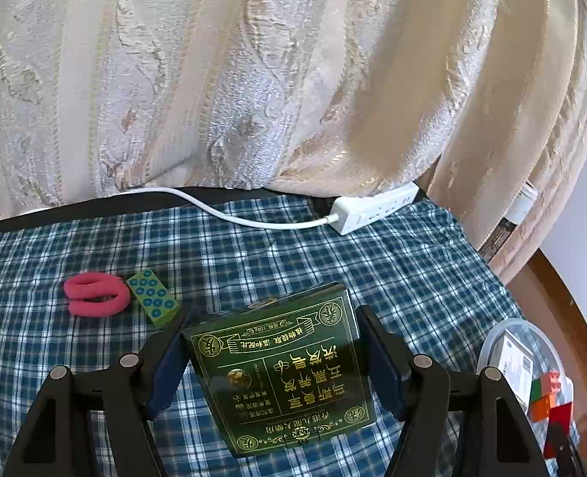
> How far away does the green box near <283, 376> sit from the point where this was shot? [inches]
Approx. 3.6 inches
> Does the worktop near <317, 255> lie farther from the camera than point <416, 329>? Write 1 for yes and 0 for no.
1
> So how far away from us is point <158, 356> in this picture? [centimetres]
Approx. 7.3 centimetres
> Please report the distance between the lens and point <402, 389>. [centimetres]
Approx. 6.5 centimetres
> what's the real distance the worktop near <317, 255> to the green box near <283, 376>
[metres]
Approx. 0.236 metres
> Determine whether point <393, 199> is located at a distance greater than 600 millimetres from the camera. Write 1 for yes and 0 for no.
0
